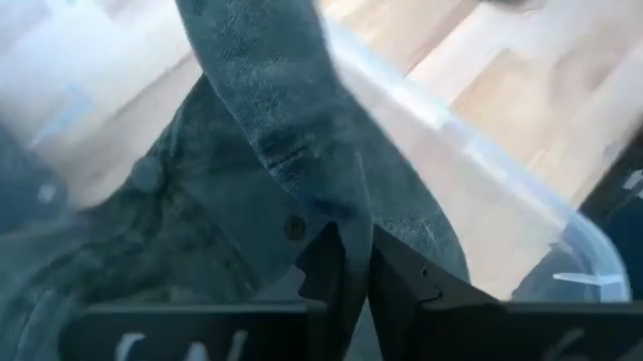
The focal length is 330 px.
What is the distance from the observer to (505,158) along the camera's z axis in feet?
0.961

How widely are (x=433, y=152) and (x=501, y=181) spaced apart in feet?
0.226

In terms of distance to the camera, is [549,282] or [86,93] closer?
[86,93]

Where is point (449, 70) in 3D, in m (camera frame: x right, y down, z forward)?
(0.114, -0.104, 0.295)

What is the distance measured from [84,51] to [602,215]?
46.6 cm

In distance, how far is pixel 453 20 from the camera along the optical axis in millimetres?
302

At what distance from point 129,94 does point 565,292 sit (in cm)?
39.1

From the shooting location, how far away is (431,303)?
0.058 m

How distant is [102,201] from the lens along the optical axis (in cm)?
23.7

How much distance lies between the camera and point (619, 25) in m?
0.331

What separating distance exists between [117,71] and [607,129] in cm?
44.3

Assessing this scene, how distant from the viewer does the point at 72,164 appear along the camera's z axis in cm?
23.9

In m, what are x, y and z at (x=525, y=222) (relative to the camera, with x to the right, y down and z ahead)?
(0.180, 0.034, 0.289)

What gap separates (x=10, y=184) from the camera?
231 millimetres

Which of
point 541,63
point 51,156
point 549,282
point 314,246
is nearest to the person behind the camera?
point 314,246

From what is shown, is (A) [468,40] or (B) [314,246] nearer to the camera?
(B) [314,246]

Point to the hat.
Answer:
(260,191)

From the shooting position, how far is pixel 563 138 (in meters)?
0.305
